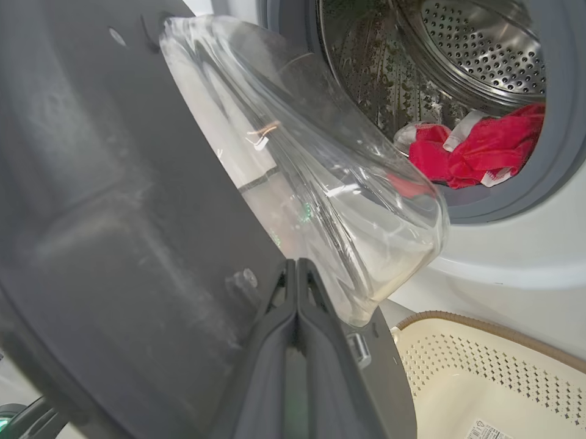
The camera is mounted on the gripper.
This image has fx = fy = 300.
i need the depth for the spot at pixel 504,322 Its depth is about 15.6 inches.
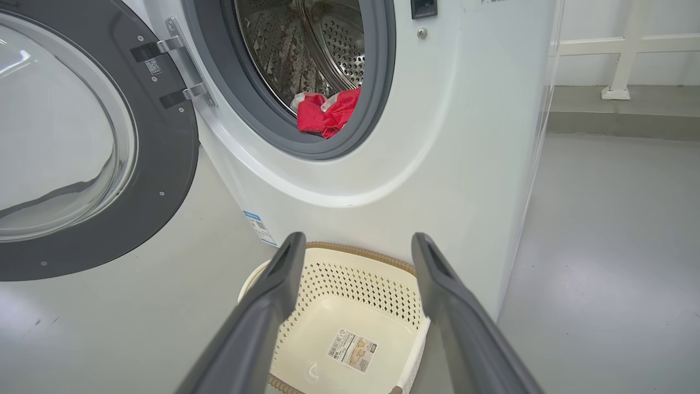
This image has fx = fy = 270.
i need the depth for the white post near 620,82 Its depth is about 31.9 inches.
